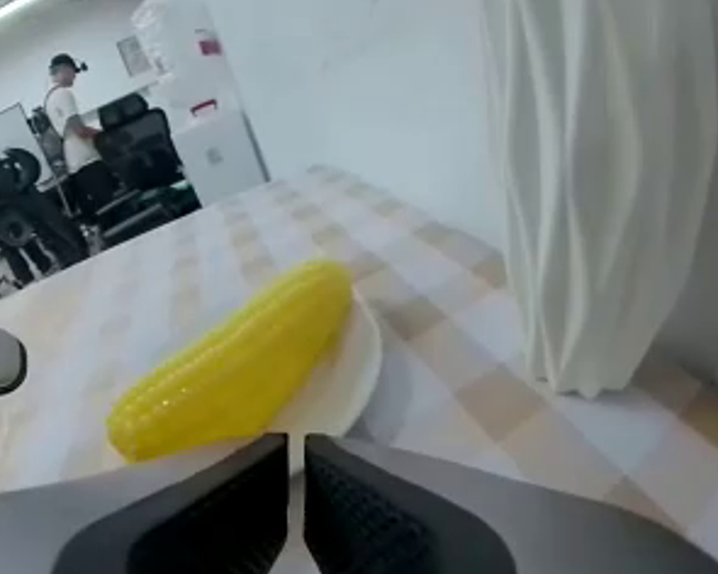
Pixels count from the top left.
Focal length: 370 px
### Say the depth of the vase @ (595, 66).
Its depth is about 0.072 meters.

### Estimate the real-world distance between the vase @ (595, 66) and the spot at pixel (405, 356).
approx 0.146 meters

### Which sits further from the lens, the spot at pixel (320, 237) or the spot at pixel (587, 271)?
That's the spot at pixel (320, 237).

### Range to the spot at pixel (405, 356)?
Approximately 0.185 meters.

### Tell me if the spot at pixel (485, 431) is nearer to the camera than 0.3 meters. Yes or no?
Yes.

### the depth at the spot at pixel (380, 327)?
0.207 meters from the camera.

